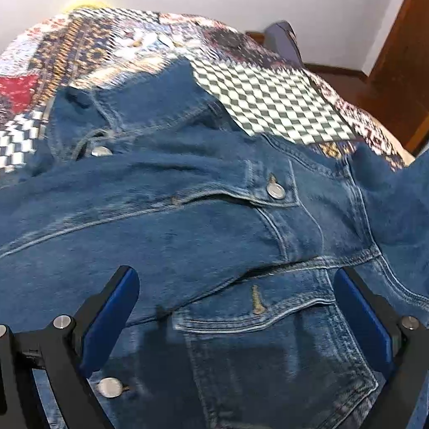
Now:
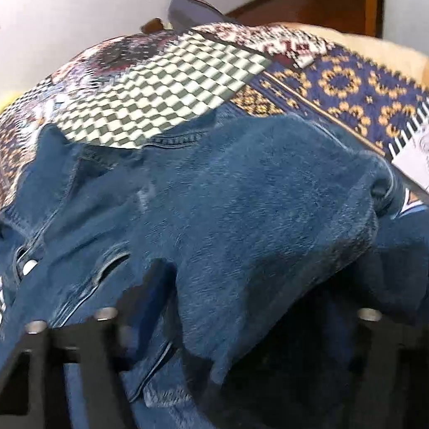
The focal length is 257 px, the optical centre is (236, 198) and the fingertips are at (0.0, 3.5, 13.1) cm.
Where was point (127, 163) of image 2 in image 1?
[240, 135]
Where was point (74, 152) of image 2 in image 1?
[205, 97]
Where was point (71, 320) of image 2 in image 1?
[128, 220]
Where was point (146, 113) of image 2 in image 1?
[251, 109]
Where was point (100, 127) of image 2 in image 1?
[213, 92]
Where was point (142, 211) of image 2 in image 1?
[246, 176]
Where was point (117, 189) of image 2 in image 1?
[224, 148]
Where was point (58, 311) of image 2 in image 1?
[117, 205]
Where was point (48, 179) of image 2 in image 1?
[166, 99]
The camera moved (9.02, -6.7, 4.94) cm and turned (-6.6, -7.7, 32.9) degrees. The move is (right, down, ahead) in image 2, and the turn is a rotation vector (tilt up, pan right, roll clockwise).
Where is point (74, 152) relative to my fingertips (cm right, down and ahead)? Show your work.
In image 1: (205, 97)
Lens distortion: too large to triangulate
Depth ~ 20.5 cm
Right of the camera ~ -15.3 cm
Down from the camera ~ -4.3 cm
From the fingertips = (right, down, depth) - fingertips = (-15.3, -4.3, 20.5) - (0.0, 3.5, 13.1) = (-15.3, -7.8, 7.4) cm
Between the fingers? no
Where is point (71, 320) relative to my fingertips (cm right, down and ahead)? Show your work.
In image 1: (128, 220)
Lens distortion: too large to triangulate
Depth ~ 16.4 cm
Right of the camera ~ -13.8 cm
Down from the camera ~ 10.2 cm
From the fingertips = (right, down, depth) - fingertips = (-13.8, 10.2, 16.4) - (0.0, 3.5, 13.1) = (-13.8, 6.7, 3.3) cm
Between the fingers? no
